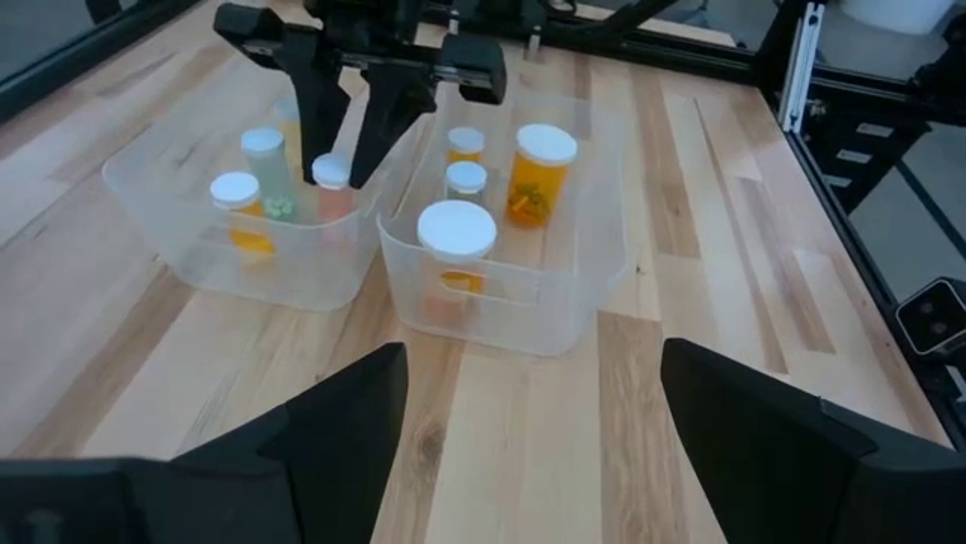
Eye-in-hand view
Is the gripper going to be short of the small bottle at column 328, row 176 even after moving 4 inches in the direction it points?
yes
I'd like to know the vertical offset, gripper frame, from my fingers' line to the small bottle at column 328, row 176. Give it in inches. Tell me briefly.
Move 0.4 inches up.
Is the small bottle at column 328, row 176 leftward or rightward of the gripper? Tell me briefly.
Left, I think.
